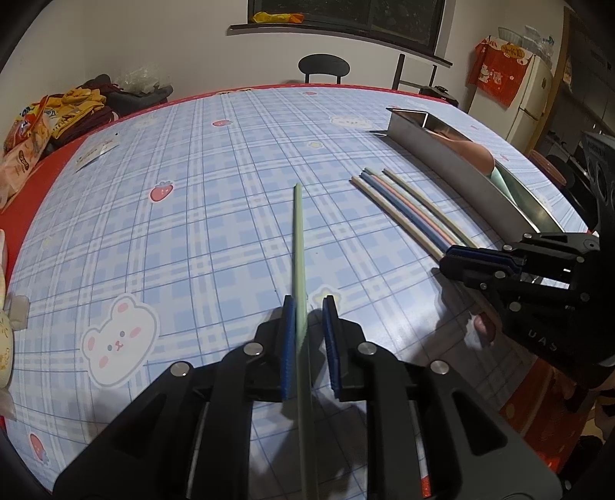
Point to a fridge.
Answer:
[527, 99]

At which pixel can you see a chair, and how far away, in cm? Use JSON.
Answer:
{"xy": [324, 69], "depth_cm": 89.3}

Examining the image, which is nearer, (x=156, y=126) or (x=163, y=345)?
(x=163, y=345)

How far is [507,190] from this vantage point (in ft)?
0.672

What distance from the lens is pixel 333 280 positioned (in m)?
0.144

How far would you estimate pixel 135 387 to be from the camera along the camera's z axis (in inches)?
3.43

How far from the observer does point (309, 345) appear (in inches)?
4.65

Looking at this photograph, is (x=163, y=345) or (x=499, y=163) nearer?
(x=163, y=345)

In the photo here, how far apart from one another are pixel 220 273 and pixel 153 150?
0.221 meters

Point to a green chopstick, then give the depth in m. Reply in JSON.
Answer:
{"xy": [299, 245], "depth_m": 0.158}

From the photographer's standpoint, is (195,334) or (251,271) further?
(251,271)

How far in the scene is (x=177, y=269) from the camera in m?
0.139

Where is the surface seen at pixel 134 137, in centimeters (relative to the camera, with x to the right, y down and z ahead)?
(-27.2, -17.2, 26.9)

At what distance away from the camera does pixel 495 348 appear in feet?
0.378

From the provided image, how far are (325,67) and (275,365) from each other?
1.208m

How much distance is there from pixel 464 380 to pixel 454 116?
2.254 ft

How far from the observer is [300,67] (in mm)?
888

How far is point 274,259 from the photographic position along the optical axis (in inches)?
5.93

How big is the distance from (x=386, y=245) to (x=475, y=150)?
0.582 ft

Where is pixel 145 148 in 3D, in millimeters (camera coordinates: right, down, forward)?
(-219, -132, 244)
